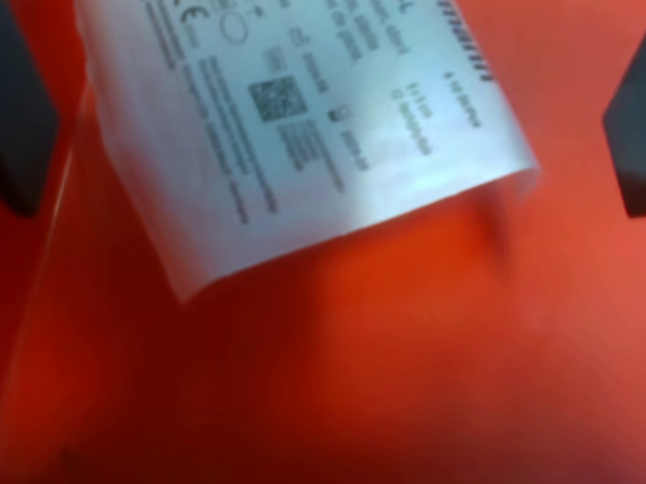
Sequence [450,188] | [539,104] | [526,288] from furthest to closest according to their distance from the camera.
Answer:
[539,104] > [526,288] > [450,188]

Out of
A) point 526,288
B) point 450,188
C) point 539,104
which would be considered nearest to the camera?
point 450,188

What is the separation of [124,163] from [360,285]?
49 millimetres

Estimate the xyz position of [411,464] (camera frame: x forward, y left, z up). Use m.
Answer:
(0.123, -0.015, -0.038)

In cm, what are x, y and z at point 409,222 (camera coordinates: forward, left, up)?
(14.5, -1.7, 0.4)

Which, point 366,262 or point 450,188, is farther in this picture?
point 366,262

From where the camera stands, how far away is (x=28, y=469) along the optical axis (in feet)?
0.399

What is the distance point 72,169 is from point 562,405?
10.6cm

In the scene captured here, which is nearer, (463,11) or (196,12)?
(196,12)

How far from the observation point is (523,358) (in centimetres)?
13.2

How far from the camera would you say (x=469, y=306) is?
137 millimetres

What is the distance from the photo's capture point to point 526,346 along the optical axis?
0.133m

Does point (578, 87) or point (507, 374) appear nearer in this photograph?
point (507, 374)

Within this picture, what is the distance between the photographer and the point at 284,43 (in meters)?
0.128

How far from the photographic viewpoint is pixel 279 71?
0.126m

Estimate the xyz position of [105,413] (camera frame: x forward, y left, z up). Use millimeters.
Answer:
(126, 38, -30)

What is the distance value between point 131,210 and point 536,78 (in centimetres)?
9.3

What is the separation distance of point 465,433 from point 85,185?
0.088 m

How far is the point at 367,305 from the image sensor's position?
5.37 inches

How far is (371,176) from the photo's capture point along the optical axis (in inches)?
4.65

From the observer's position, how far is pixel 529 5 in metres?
0.173

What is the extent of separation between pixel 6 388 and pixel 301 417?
0.052 metres
